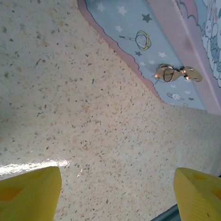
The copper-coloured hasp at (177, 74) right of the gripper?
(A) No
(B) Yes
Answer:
(B)
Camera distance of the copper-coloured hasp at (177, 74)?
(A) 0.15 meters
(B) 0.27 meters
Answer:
(A)
